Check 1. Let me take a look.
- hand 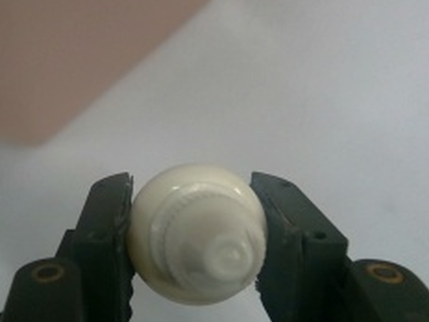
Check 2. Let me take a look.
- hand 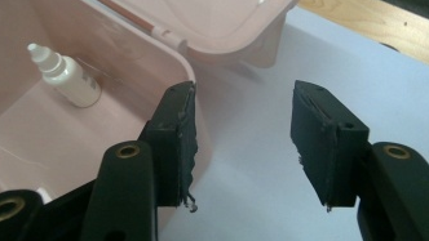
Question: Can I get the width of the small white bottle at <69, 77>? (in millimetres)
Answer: About 28 mm across.

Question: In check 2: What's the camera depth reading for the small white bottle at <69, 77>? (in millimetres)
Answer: 242 mm, roughly.

